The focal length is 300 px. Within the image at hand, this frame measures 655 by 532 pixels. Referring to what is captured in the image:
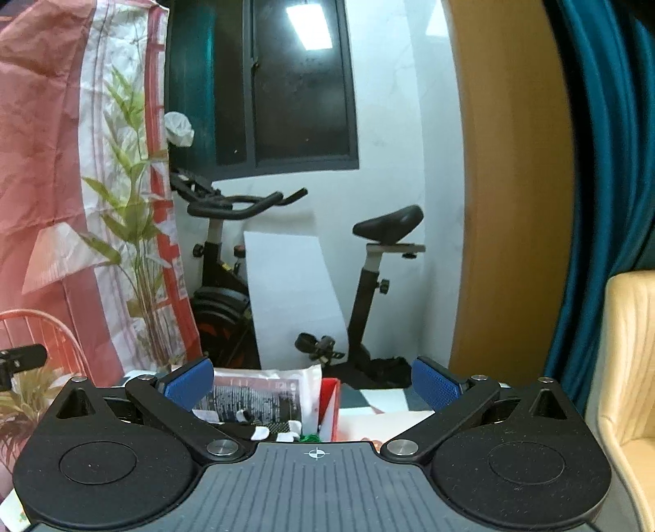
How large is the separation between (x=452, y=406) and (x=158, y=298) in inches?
37.80

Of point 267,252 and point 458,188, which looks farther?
point 267,252

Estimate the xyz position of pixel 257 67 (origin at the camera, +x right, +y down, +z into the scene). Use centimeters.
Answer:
(-28.0, -108.8, 122.0)

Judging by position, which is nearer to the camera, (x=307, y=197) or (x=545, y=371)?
(x=545, y=371)

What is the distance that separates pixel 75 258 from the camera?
548 millimetres

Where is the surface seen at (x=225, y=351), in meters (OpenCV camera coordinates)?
(-0.357, 0.264, 1.191)

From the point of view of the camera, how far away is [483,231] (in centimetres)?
62.6

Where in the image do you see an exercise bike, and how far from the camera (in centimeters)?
(367,262), 102.8 centimeters

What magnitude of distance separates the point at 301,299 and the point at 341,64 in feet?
3.64

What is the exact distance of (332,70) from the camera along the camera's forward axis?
117.9cm

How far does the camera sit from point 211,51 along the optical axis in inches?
49.39

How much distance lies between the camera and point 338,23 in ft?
3.56

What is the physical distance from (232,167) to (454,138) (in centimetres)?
106.1

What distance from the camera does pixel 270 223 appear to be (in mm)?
1298

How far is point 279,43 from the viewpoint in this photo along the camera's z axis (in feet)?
3.81

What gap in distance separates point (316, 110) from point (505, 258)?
1.08 metres

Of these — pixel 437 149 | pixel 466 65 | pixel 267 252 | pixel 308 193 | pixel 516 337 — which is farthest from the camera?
pixel 308 193

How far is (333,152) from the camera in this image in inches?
51.83
